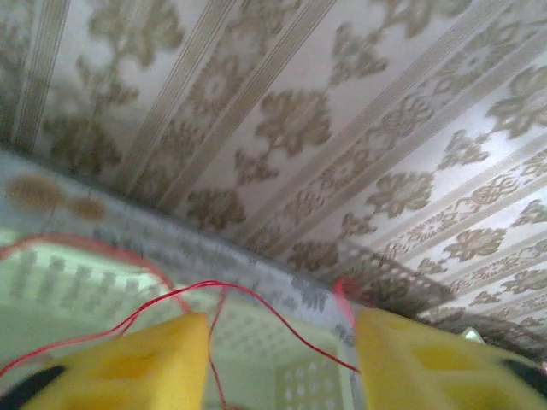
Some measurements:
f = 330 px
- From the camera, how far is the spot at pixel column 153, row 360, in millimeters? Roughly is fine. Answer in a sentence.
- The z-distance from the camera to the spot at pixel column 153, row 360 is 68 mm.
- How far away from the viewer does the spot at pixel column 13, row 315 sit, in millimeters? Roughly is fine. Answer in a sentence.
- In this image, the depth of the spot at pixel column 13, row 315 is roughly 218 mm.
- Estimate depth: the spot at pixel column 102, row 238. (Unit: millimeters) Roughly is fine. Answer in a sentence.
- In this image, the depth of the spot at pixel column 102, row 238 is roughly 291 mm.
- what is distance of the spot at pixel column 374, row 143 to the camera
(Unit: millimeters) Roughly is fine. Answer in a sentence.
- The spot at pixel column 374, row 143 lies at roughly 299 mm from the camera.
- Tell me how far into the scene the spot at pixel column 336, row 377 sits, measured from the camera. (Unit: millimeters) Roughly is fine. Answer in a sentence.
- The spot at pixel column 336, row 377 appears at a camera distance of 262 mm.
- The spot at pixel column 89, row 174 is less than 700 mm from camera, true? True or false?
- true
